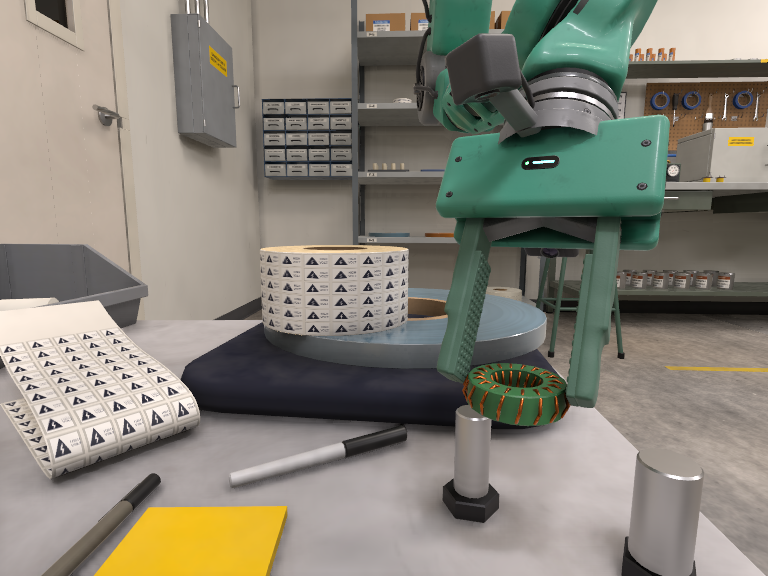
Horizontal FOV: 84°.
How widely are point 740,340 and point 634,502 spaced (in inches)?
111.39

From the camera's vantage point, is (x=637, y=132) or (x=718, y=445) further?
(x=718, y=445)

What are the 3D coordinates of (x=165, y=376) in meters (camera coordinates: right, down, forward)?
(-0.200, 0.081, 0.388)

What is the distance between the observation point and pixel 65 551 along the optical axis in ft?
0.776

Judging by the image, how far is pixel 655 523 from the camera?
0.205m

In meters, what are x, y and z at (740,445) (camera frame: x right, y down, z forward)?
(1.025, 0.453, 1.219)

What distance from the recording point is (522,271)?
3079 mm

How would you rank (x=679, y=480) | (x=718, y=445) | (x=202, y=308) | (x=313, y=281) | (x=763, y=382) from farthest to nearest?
(x=202, y=308) > (x=763, y=382) > (x=718, y=445) > (x=313, y=281) > (x=679, y=480)

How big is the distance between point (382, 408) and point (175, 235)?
6.301 ft

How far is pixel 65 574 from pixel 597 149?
342 mm

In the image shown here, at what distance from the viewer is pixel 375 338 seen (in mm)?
450

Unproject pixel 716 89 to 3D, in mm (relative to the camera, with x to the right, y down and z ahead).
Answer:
(2222, -1327, 2832)

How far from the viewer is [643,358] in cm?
202.2

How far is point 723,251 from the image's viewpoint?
9.849 feet

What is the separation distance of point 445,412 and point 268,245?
116.58 inches

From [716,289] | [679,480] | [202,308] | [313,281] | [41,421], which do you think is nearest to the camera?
[679,480]

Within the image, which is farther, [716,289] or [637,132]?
[716,289]

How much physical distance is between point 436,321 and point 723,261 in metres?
3.423

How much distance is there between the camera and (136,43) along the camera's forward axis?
1.689 m

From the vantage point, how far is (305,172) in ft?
9.401

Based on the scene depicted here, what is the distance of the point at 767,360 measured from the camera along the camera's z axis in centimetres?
199.9

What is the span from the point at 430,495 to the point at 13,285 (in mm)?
899

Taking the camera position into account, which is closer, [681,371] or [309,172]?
[681,371]
